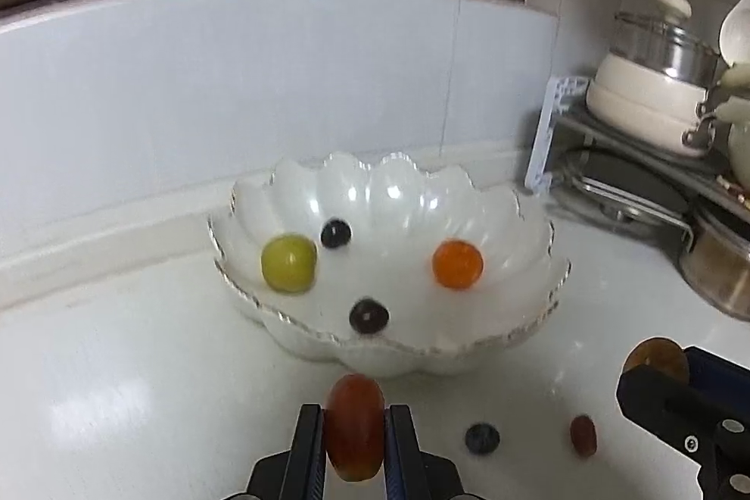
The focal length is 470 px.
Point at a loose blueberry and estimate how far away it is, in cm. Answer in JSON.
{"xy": [482, 439], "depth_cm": 27.7}
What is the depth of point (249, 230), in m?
0.40
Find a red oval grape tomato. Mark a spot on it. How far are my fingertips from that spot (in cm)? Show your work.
Where the fingertips would meet: pixel (353, 420), depth ≈ 13.1 cm
Red oval grape tomato: pixel (356, 429), depth ≈ 11.5 cm
Ahead = object depth − fingertip depth = 11.5 − 13.1 = -1.6 cm
Right of the fingertips ≈ 0.1 cm
Down from the fingertips ≈ -0.2 cm
Straight-line distance = √(ahead² + right² + down²) = √((-1.6)² + 0.1² + (-0.2)²) = 1.6 cm
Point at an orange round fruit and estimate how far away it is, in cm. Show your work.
Pixel: (458, 264)
Opposite edges: (431, 256), (481, 273)
Size in the image = √((481 − 431)² + (273 − 256)²) = 53 px
True size ≈ 4.5 cm
Depth = focal length × true size ÷ size in the image = 470 × 4.5 ÷ 53 = 39.9 cm
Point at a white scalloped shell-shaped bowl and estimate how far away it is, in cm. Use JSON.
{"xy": [518, 232], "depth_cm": 40.4}
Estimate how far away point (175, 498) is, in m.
0.24
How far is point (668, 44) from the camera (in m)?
0.37
